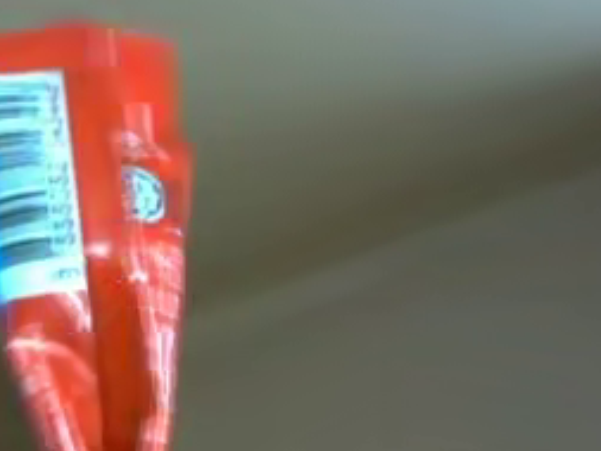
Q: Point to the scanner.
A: No scanner in this image.
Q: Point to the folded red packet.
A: (77,281)
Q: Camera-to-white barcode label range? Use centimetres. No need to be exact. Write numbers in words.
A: Nine centimetres.
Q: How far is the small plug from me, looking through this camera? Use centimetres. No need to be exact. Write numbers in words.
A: Not in view.
